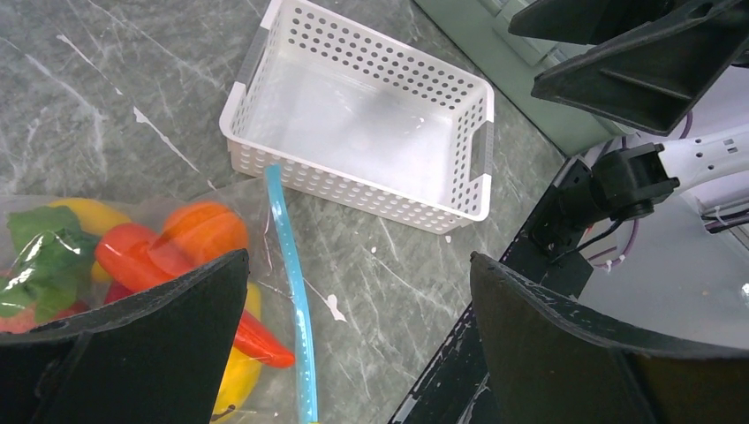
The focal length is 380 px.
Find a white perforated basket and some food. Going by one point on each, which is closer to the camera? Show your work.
White perforated basket: at (357, 110), depth ≈ 51.4 cm
Food: at (207, 230), depth ≈ 32.7 cm
Depths: 32.7 < 51.4
Closer: food
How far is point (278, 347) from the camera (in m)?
0.32
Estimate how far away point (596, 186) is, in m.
0.51
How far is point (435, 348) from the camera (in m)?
0.44
